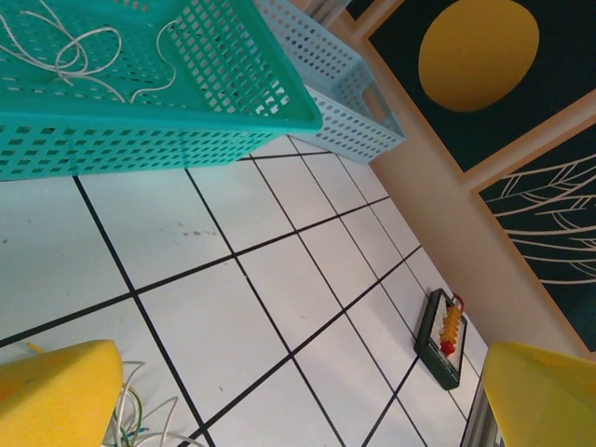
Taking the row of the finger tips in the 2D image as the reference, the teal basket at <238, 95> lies above it.
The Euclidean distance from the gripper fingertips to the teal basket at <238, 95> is 34.2cm.
